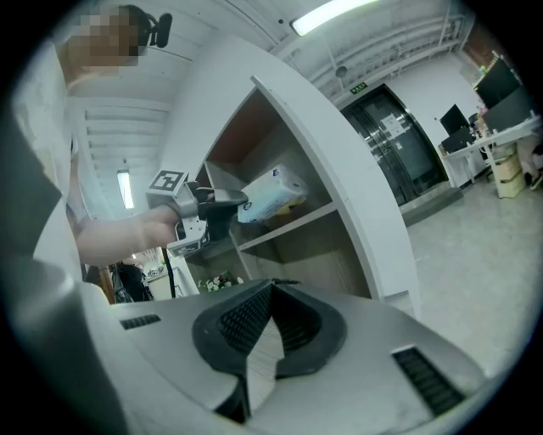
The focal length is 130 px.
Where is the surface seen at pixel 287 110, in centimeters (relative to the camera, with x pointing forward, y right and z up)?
(18.0, 2.5, 17.4)

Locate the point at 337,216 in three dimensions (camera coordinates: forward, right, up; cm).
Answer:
(28.7, 15.5, -0.5)

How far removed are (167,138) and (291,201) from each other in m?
1.687

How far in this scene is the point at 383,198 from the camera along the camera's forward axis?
21.9 centimetres

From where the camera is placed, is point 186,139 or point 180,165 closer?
point 186,139

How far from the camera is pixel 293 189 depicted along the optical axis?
23.7cm

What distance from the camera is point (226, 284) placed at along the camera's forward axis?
55.8cm

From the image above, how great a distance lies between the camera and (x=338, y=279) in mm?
302

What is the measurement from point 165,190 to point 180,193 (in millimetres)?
26

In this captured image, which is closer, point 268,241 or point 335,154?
point 335,154

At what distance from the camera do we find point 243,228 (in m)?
0.348

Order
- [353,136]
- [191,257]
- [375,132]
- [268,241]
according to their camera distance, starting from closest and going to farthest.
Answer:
[353,136]
[268,241]
[191,257]
[375,132]

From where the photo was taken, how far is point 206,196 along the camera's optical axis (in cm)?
22.3

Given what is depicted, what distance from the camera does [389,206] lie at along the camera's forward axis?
0.213 meters

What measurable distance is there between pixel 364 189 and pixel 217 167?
0.402 meters

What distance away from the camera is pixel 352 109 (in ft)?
6.734

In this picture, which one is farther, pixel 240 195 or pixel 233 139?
pixel 233 139

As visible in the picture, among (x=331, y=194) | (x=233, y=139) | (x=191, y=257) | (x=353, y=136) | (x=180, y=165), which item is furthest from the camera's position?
(x=180, y=165)

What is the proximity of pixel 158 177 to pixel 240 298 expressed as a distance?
0.257m

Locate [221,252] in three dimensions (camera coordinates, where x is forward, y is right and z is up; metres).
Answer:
(0.626, -0.265, -0.202)

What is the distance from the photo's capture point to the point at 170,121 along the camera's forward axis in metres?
1.019

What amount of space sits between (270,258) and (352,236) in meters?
0.266

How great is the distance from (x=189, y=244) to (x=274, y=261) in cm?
25.9
